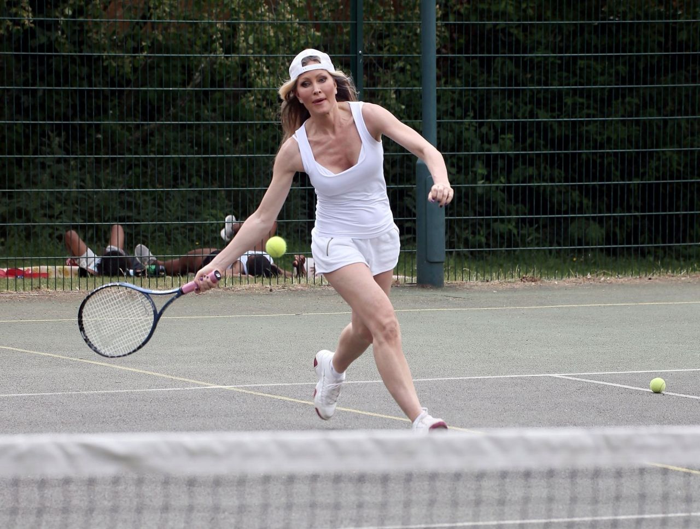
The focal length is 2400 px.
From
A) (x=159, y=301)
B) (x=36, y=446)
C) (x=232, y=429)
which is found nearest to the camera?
(x=36, y=446)

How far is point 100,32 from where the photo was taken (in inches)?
955

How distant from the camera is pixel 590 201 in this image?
2586cm

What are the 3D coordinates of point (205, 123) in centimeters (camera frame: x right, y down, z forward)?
(-147, -143, 2434)

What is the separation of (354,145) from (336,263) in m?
0.58

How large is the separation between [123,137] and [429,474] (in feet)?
49.1

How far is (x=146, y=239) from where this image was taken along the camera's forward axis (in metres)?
24.7

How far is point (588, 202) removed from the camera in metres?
25.9

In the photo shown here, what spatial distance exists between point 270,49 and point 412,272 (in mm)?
2897

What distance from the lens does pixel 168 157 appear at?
24.3 m

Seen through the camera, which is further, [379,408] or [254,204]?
[254,204]

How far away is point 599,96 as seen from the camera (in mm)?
25687

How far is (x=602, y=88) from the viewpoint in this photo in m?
25.3

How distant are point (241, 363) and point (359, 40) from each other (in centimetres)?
922

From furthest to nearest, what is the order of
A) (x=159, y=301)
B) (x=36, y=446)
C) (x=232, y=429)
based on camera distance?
1. (x=159, y=301)
2. (x=232, y=429)
3. (x=36, y=446)

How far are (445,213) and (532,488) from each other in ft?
55.0

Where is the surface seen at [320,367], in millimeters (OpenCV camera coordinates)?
(-146, 502, 11727)

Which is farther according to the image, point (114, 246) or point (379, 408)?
point (114, 246)

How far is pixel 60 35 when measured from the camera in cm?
2427

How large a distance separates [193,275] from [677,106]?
18.3 ft

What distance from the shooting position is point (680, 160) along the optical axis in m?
26.4

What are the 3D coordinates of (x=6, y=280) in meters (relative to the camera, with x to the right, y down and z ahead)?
(-3.54, 0.16, 24.69)

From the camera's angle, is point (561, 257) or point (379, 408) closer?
point (379, 408)
